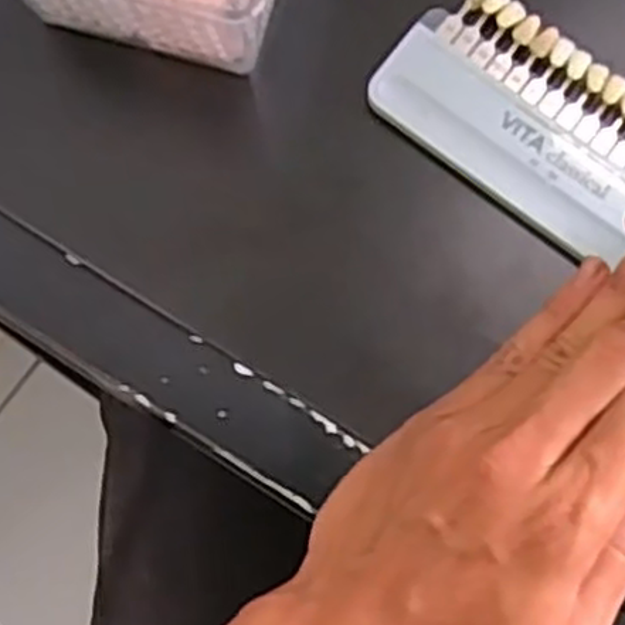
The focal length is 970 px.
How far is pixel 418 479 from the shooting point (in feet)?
1.000

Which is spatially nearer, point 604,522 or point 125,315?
point 604,522

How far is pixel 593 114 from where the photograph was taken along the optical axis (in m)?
0.389

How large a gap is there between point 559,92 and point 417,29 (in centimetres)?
6.1

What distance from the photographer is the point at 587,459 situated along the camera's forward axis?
0.284 meters

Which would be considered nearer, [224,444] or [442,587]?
[442,587]

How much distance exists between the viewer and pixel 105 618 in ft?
1.636

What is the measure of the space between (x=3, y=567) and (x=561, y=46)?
2.973 ft

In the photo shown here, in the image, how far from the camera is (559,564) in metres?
0.281

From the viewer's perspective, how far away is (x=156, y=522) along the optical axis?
1.635ft

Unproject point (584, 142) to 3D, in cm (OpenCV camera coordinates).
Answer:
(10.6, -6.5, 38.5)

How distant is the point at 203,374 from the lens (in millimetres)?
369

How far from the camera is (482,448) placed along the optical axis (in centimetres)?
29.5

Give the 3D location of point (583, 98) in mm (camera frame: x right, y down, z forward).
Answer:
(106, -83, 391)

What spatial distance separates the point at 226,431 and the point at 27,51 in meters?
0.198

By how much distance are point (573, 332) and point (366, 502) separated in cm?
8.8

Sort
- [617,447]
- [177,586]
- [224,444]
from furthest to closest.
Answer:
[177,586] → [224,444] → [617,447]

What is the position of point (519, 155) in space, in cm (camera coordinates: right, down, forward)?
(8.0, -6.0, 38.3)

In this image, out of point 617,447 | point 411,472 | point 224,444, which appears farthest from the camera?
point 224,444

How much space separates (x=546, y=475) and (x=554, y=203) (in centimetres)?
13.2

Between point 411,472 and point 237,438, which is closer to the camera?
point 411,472

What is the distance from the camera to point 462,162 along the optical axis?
38.8 cm

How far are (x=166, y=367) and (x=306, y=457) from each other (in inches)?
2.49
